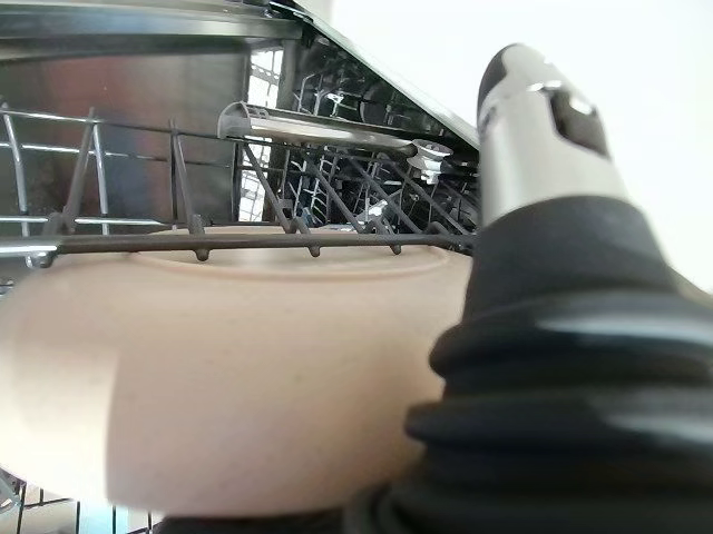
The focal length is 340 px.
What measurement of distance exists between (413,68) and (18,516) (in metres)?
0.531

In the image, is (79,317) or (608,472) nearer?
(608,472)

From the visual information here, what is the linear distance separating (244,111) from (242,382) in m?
0.169

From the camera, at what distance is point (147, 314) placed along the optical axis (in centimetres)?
8.1

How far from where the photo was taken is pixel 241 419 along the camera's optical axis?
7.2 centimetres

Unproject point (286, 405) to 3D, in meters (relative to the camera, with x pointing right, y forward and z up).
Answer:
(-0.014, 0.074, -0.030)

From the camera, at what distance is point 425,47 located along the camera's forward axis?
0.589ft

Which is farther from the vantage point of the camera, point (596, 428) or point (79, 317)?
point (79, 317)

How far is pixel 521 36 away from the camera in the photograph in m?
0.135

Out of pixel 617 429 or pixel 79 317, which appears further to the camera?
pixel 79 317

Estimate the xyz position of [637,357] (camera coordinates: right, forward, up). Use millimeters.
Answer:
(37, 44, -11)

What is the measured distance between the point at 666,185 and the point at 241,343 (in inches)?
5.15

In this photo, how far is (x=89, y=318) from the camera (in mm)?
80

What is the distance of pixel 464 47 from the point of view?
0.159 meters

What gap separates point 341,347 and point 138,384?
4.5 cm

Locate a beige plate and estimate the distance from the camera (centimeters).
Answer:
(246, 379), 7.6 centimeters

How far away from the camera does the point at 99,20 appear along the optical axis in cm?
22.7

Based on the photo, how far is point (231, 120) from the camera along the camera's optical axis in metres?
0.190
